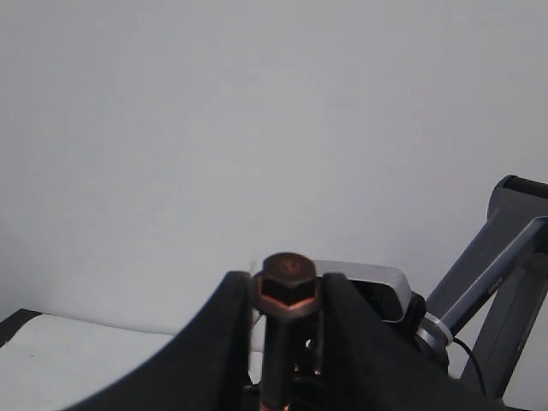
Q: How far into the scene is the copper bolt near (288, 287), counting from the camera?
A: 4.0 inches
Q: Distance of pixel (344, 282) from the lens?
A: 4.3 inches
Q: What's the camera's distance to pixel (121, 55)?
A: 24.1 inches
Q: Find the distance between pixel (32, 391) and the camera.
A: 24.1 inches
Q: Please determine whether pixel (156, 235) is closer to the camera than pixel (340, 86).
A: Nope
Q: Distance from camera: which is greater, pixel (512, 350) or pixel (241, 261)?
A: Pixel (241, 261)
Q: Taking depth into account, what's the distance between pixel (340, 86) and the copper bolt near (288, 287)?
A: 21.0 inches
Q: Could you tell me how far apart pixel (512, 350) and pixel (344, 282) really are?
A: 18.7 inches
